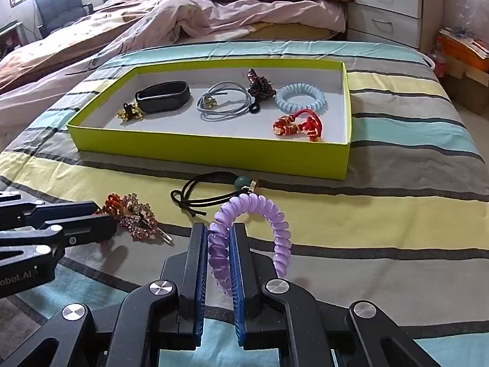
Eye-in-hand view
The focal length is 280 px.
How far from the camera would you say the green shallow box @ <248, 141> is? ~19.9 centimeters
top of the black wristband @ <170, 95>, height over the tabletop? ~2.0 centimeters
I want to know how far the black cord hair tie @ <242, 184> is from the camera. ~20.1 centimeters
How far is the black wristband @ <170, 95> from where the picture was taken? ~30.5 centimeters
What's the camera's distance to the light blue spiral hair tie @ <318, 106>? ~26.0 centimeters
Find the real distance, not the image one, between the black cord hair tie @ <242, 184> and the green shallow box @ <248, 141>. ~3.0 centimeters
